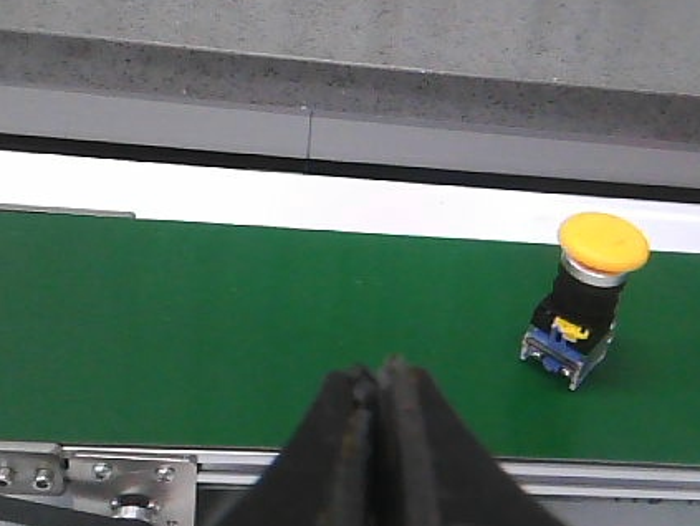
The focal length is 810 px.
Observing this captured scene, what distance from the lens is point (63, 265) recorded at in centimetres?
40.7

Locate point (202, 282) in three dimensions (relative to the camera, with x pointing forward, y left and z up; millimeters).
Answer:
(407, 73, -9)

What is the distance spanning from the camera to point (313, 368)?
36.9 centimetres

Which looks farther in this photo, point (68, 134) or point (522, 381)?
point (68, 134)

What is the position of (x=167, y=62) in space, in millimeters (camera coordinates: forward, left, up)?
(555, 124, 137)

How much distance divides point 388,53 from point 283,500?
0.522 metres

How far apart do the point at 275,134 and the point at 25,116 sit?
17.9 cm

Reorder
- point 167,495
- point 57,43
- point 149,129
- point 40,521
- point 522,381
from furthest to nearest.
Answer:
point 149,129, point 57,43, point 522,381, point 167,495, point 40,521

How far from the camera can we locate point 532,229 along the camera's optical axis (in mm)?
584

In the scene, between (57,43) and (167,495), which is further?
(57,43)

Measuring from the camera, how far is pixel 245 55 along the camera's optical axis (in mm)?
550

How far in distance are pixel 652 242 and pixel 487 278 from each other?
21.5 centimetres

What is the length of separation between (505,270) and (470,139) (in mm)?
192

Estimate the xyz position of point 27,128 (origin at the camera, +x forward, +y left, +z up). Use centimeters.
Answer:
(59.9, 23.5, 9.9)

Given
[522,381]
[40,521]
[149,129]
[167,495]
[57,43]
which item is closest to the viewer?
[40,521]

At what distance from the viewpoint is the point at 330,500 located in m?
0.080

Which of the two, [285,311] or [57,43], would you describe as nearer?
[285,311]

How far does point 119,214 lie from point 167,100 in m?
0.165

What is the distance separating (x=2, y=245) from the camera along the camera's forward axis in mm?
414

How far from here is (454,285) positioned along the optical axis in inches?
16.62

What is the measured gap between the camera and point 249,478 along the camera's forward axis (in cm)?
33.9

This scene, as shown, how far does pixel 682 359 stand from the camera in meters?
0.394
